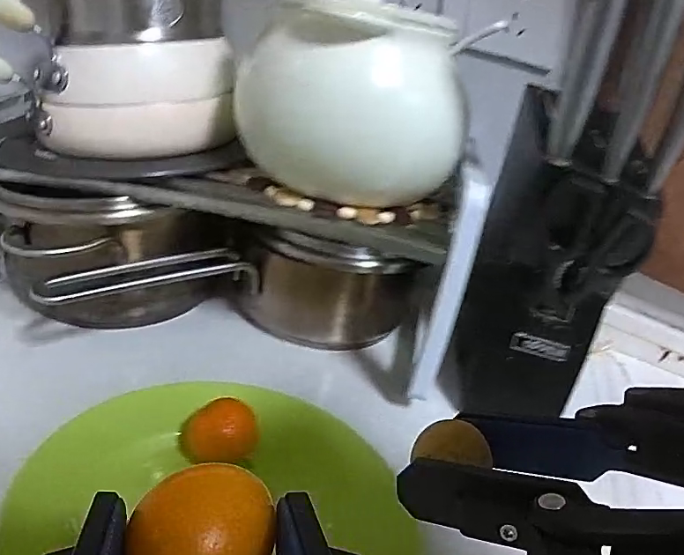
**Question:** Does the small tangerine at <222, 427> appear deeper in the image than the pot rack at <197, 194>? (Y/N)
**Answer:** N

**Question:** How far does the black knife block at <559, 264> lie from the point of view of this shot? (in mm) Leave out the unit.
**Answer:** 329

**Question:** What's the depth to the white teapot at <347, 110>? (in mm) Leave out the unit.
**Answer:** 295

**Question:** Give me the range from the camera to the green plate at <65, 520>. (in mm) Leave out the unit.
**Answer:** 229

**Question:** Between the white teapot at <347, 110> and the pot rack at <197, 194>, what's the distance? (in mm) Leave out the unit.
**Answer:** 111

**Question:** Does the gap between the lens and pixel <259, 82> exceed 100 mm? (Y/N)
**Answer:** Y

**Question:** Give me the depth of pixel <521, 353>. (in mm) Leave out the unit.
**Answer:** 367

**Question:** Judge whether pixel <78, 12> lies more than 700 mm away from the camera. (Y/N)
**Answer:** N

